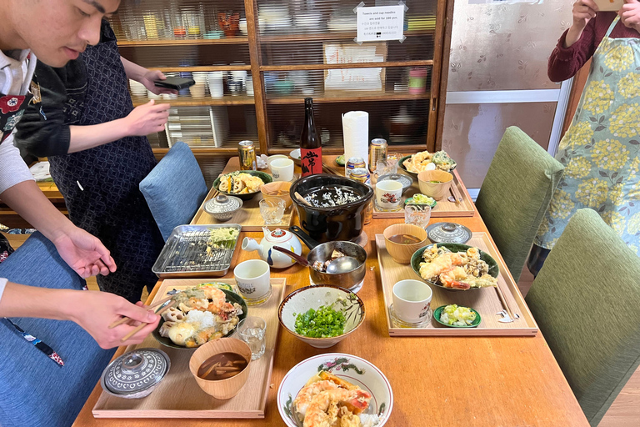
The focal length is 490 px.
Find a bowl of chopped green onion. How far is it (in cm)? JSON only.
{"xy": [321, 314], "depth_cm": 98.3}
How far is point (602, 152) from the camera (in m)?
1.42
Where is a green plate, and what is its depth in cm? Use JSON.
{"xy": [229, 299], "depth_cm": 104.0}
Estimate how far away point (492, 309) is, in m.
1.04
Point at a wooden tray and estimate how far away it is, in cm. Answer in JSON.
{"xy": [184, 383], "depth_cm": 90.6}
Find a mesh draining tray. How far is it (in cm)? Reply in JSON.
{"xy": [195, 253], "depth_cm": 125.8}
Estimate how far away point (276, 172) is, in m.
1.59
